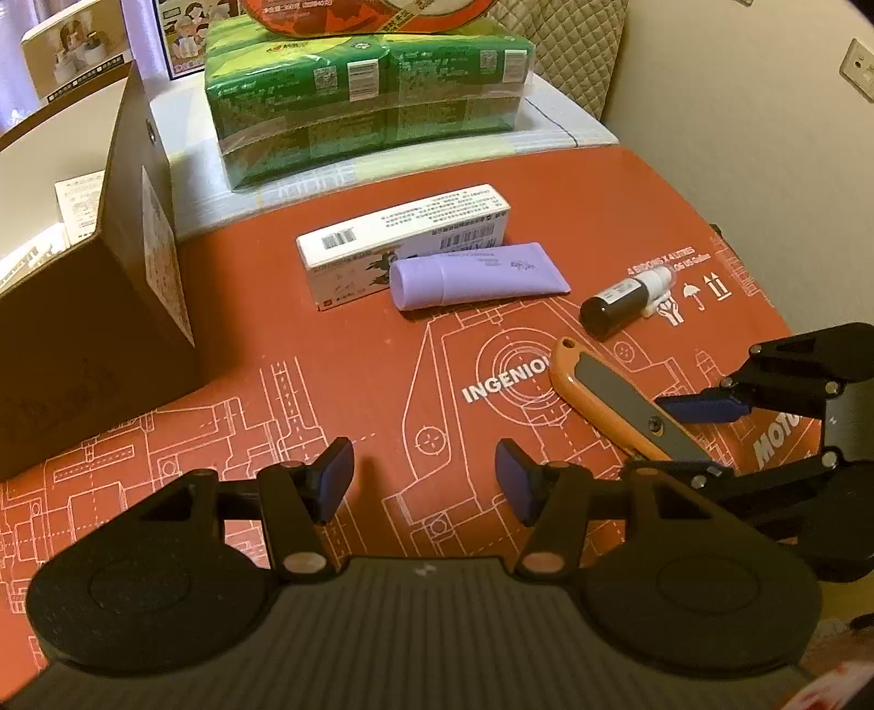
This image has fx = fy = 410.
Measured from the camera, the purple tube is 23.9 cm away.
Edge to edge, the purple tube spans 3.0 cm.
The distance separating the bottle at (611, 309) and the white carton at (347, 257) is roughly 15.2 cm.
The depth of the bottle at (611, 309) is 22.0 cm.
The white carton at (347, 257) has a depth from the camera of 20.9 cm.
